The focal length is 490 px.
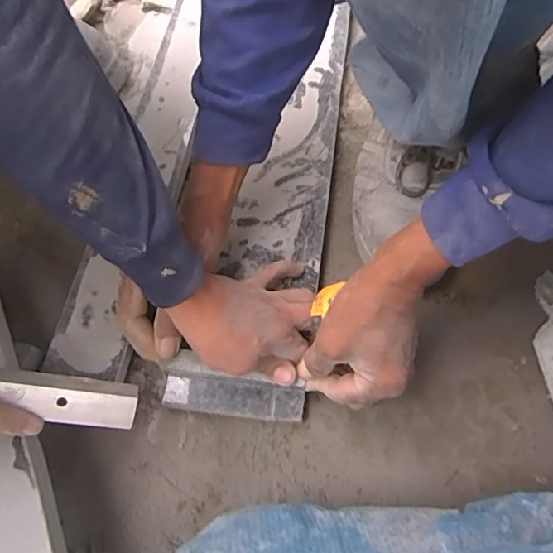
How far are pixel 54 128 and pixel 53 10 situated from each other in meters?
0.060

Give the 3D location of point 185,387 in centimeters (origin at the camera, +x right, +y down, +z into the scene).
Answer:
(-7.8, 9.6, 42.3)

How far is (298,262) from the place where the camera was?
47.2 centimetres

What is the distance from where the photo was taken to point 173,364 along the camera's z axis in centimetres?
41.4

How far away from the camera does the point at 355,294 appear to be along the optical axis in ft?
1.154

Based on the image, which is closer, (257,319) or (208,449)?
(257,319)

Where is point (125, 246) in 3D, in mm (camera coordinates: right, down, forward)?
(-98, -20, 318)

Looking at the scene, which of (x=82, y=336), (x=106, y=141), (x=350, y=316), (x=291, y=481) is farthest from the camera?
(x=82, y=336)

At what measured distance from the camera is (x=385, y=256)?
1.132ft

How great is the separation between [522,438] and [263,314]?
248 mm

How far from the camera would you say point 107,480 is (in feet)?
1.386

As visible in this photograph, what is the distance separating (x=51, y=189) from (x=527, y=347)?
41.2cm

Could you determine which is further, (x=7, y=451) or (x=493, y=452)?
(x=493, y=452)

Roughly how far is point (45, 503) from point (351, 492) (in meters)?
0.234

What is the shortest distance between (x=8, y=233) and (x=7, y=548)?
1.050 ft

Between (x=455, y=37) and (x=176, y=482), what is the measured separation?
37.7 cm

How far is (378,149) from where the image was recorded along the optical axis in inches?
19.22

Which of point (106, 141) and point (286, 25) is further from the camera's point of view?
point (286, 25)

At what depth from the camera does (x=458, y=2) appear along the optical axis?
19.1 cm

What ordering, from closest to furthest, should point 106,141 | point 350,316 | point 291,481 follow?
1. point 106,141
2. point 350,316
3. point 291,481

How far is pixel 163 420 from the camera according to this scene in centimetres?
43.5

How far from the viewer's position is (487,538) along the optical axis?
0.928ft

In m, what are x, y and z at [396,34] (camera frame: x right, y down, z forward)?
(0.062, -0.125, 0.253)
